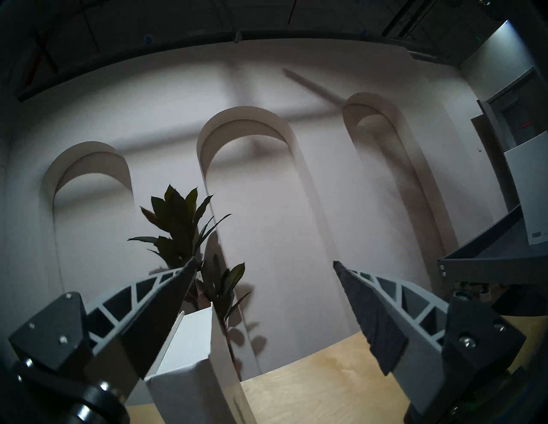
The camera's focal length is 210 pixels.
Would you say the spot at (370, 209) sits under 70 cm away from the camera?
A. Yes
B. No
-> B.
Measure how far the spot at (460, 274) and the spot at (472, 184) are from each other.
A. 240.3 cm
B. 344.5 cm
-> A.
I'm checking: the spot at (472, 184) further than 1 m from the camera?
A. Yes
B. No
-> A.
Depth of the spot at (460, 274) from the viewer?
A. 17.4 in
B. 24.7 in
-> A.
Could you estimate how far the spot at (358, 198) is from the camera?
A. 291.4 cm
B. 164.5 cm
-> B.
